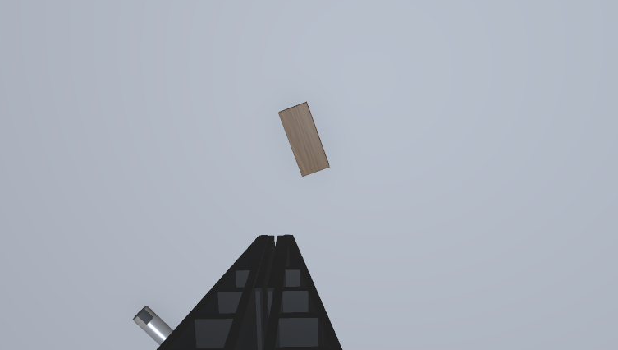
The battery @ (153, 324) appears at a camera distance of 0.445 metres.
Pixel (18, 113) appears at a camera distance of 0.408 metres.
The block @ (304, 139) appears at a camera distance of 0.390 metres.
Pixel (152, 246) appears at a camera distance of 0.442 metres.
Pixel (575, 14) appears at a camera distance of 0.382 metres.
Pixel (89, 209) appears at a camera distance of 0.432 metres.
